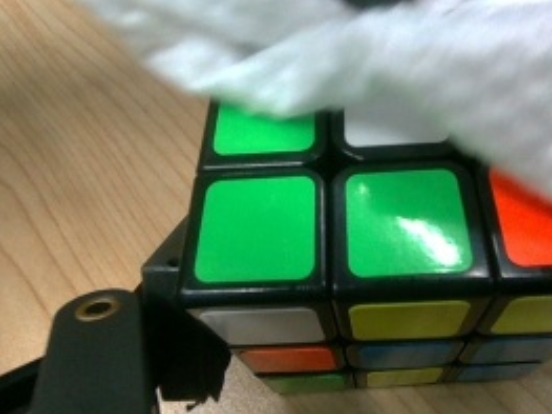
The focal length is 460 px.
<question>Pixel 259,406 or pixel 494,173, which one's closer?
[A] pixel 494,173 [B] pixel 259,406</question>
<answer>A</answer>
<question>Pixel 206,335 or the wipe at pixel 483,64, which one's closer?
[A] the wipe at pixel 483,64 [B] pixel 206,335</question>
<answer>A</answer>
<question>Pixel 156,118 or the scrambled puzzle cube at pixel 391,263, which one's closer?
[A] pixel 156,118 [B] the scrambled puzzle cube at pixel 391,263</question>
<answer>B</answer>
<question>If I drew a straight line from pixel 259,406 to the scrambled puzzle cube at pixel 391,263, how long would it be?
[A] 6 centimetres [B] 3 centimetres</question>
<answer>A</answer>
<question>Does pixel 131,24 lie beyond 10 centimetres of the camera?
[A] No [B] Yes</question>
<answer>A</answer>
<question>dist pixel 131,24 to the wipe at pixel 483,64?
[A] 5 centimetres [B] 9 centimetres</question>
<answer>A</answer>
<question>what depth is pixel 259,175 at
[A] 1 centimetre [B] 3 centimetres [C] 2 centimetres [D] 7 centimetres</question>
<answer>D</answer>
